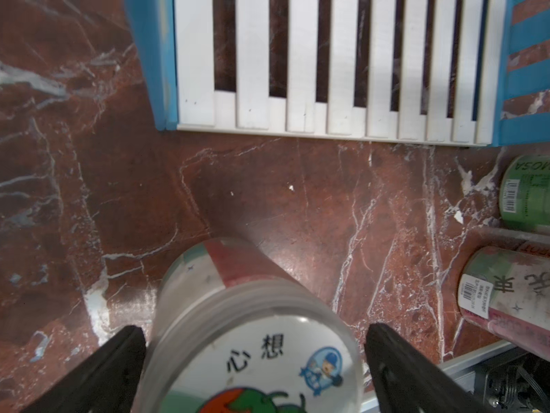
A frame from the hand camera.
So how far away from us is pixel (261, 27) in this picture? Approximately 0.131m
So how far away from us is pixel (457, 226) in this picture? Approximately 0.254m
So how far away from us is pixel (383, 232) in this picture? Approximately 0.212m
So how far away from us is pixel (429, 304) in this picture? Approximately 0.248m
